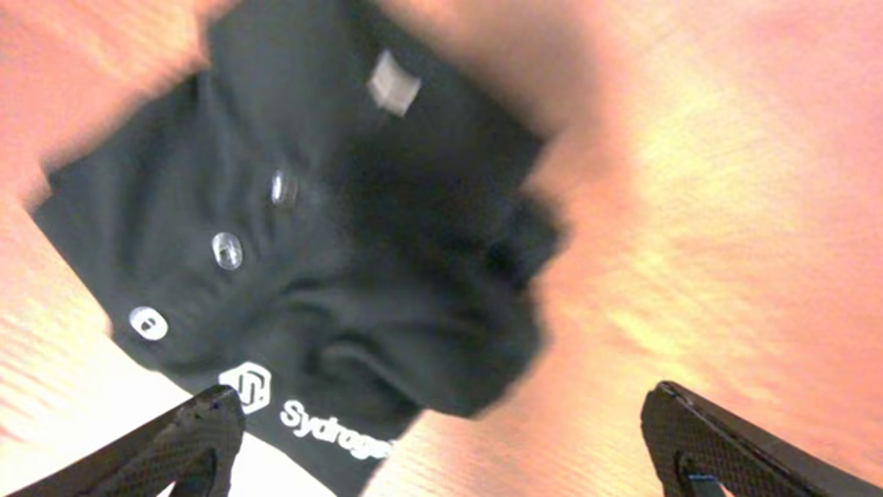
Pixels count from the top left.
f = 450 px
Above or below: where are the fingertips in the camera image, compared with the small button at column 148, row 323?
The fingertips appear below the small button at column 148, row 323 in the camera image.
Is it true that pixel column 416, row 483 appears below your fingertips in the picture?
Yes.
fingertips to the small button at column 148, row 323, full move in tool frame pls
Shift 6.2 inches to the left, 2.7 inches down and 4.9 inches forward.
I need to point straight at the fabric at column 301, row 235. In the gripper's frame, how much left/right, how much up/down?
The in-plane displacement from the gripper axis to the fabric at column 301, row 235 amounts to 3.1 inches to the left and 1.2 inches down.
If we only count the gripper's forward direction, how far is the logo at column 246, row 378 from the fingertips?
4.6 inches in the pointing direction.
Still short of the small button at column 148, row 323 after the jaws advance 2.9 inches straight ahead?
yes
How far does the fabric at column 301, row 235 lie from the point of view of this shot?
Estimated at 9.9 inches.
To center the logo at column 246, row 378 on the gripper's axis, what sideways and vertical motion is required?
Aligning the claw with the logo at column 246, row 378 in the tool frame takes 4.3 inches to the left and 3.9 inches down.
